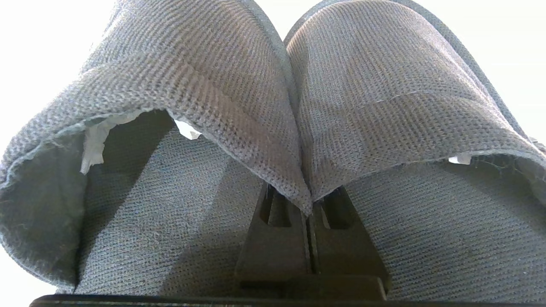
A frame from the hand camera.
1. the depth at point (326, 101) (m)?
Approx. 0.13 m.
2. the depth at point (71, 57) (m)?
Approx. 0.42 m.
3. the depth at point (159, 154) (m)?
Approx. 0.15 m.
